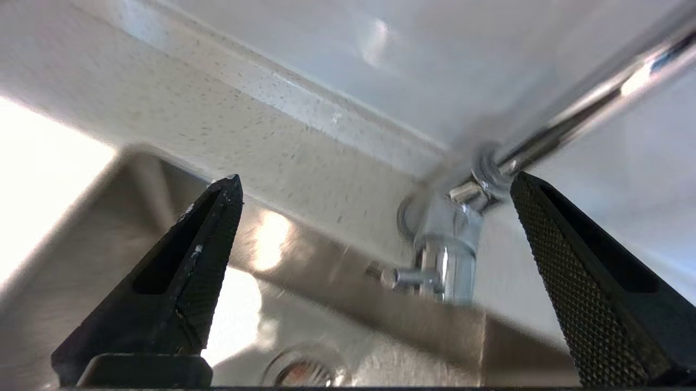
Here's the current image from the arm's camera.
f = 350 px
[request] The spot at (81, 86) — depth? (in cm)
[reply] About 29.4 cm.
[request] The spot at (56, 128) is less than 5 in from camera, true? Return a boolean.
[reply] False
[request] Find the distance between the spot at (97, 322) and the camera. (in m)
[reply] About 0.065 m.
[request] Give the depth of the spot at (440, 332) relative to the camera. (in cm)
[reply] About 42.8 cm.
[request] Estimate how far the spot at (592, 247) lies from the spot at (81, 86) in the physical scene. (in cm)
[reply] About 37.1 cm.
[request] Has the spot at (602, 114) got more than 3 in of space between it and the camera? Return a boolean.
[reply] True
